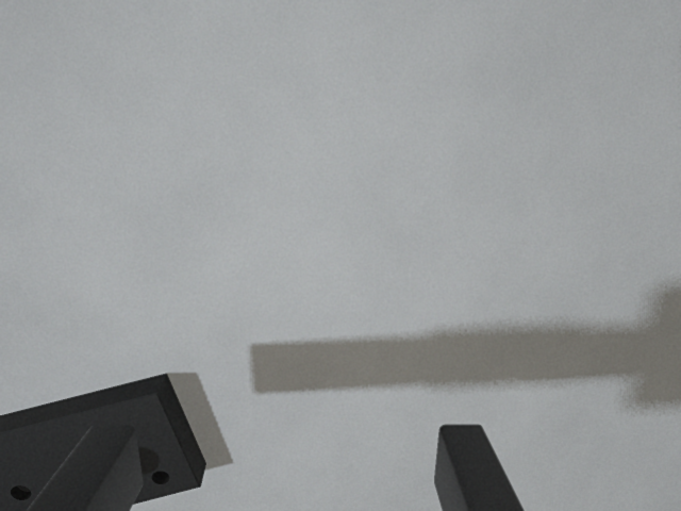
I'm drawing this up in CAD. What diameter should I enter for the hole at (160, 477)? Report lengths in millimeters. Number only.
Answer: 6
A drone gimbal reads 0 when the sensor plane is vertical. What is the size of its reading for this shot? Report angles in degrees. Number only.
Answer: 70
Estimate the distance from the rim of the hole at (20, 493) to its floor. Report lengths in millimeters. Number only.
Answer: 4
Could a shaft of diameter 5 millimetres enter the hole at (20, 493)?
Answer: Yes.
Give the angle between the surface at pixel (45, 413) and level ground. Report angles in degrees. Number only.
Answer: 90
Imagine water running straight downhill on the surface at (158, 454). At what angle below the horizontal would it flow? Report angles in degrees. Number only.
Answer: 0
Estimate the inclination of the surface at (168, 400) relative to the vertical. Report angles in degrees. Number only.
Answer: 1
